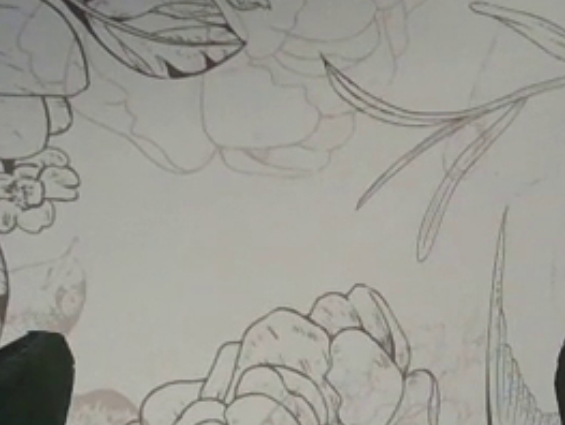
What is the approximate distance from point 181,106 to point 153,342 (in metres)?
0.066

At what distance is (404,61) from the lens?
256mm

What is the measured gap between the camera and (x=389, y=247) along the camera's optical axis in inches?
10.67

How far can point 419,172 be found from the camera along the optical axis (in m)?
0.269

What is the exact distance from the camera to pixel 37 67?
8.06 inches

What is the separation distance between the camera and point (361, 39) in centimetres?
24.7

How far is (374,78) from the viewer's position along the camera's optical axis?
0.252 metres

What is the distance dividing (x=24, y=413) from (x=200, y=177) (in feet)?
0.371

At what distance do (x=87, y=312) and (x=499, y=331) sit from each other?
0.156m

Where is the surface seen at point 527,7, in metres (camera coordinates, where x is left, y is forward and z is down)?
(-0.080, 0.275, -0.067)

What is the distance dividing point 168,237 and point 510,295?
0.138m

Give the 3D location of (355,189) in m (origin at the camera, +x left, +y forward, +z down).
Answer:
(-0.023, 0.259, -0.007)

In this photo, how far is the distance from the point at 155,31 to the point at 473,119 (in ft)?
0.369

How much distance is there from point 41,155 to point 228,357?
82 mm

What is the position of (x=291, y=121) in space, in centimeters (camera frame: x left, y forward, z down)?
(-0.3, 24.2, -2.6)

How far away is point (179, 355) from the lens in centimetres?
24.2

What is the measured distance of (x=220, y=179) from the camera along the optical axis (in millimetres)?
235

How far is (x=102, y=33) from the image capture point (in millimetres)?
210
